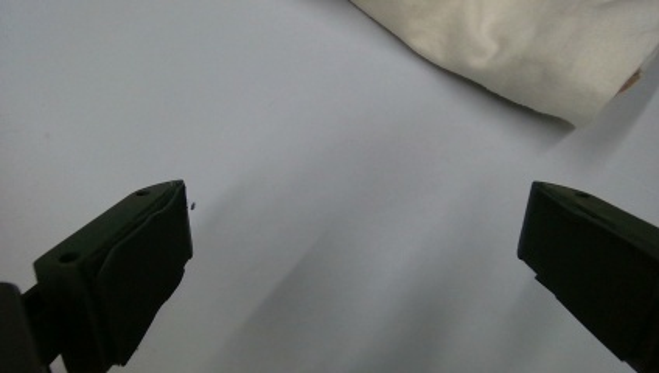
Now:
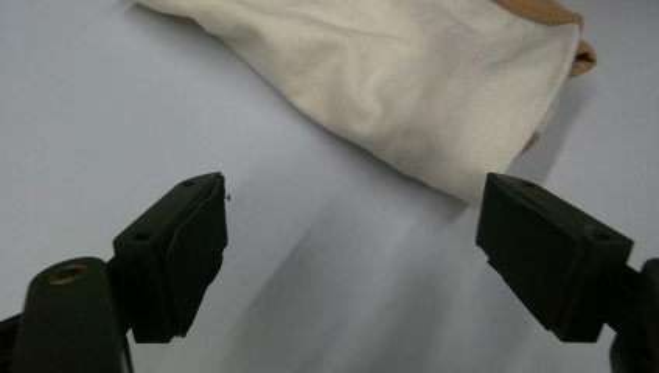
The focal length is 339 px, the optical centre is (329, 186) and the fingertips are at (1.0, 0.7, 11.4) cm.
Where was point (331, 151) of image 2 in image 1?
[439, 89]
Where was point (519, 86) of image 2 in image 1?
[630, 23]
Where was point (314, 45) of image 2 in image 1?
out of view
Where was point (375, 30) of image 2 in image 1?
out of view
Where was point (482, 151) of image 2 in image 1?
[596, 74]
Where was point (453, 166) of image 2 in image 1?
[565, 89]
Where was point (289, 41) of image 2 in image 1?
out of view
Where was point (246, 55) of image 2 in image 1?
[364, 2]
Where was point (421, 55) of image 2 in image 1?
[531, 6]
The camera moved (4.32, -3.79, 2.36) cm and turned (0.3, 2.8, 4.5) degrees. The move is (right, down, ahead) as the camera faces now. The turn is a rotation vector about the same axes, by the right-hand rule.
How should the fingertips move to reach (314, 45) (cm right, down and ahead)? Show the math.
Same point in image 1: out of view, so can't triangulate
Depth ≈ 14.5 cm
Right of the camera = (x - centre x) · depth / focal length = (314 - 329) · 14.5 / 339 = -0.6 cm
Down from the camera = (y - centre y) · depth / focal length = (45 - 186) · 14.5 / 339 = -6.0 cm
From the fingertips = (right, down, depth) - fingertips = (-0.6, -6.0, 14.5) - (1.0, 0.7, 11.4) = (-1.6, -6.7, 3.1) cm
Between the fingers? no
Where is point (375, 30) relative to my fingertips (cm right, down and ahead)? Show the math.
Same point in image 1: out of view, so can't triangulate
Depth ≈ 15.4 cm
Right of the camera = (x - centre x) · depth / focal length = (375 - 329) · 15.4 / 339 = 2.1 cm
Down from the camera = (y - centre y) · depth / focal length = (30 - 186) · 15.4 / 339 = -7.1 cm
From the fingertips = (right, down, depth) - fingertips = (2.1, -7.1, 15.4) - (1.0, 0.7, 11.4) = (1.1, -7.8, 4.0) cm
Between the fingers? no
